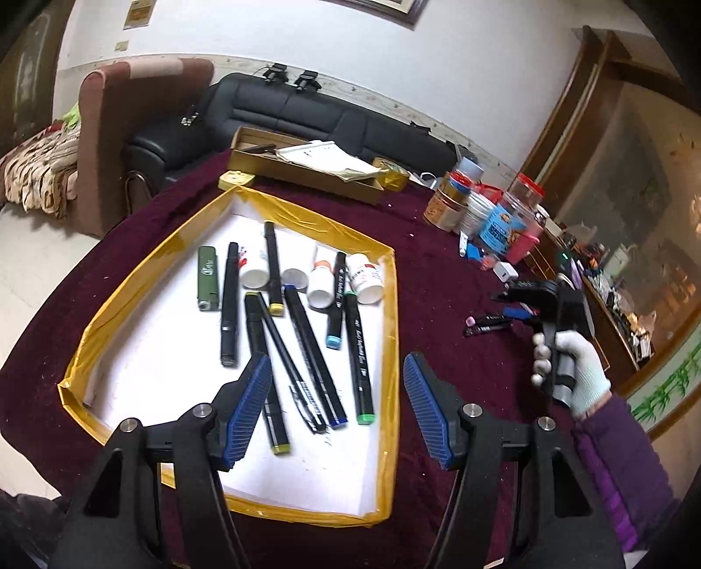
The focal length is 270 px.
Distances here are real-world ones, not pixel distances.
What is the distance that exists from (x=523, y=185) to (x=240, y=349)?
65.6 cm

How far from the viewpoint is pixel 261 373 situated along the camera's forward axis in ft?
0.332

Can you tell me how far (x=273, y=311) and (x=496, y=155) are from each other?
2056 millimetres

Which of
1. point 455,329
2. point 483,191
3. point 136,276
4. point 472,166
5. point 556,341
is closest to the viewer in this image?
point 136,276

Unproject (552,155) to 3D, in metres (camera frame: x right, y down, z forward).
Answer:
(1.394, -0.855, 1.173)

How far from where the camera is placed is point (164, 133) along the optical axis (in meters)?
0.963

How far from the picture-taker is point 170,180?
979 mm

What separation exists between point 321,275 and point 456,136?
5.919 ft

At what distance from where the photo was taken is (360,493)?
156mm

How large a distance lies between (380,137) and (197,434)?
5.361ft

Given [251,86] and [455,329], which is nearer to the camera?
[455,329]

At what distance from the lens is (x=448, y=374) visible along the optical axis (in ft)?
0.920

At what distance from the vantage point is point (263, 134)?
525 millimetres

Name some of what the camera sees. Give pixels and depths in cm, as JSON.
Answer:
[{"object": "cardboard box", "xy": [305, 173], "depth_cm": 43.1}, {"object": "green lighter", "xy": [208, 278], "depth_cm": 23.0}]

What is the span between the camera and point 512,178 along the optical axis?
164.9cm

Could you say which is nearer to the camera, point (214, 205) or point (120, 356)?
point (120, 356)

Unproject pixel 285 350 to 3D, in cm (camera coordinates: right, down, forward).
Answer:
(-4.3, 5.2, 21.6)

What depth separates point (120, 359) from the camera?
152 millimetres
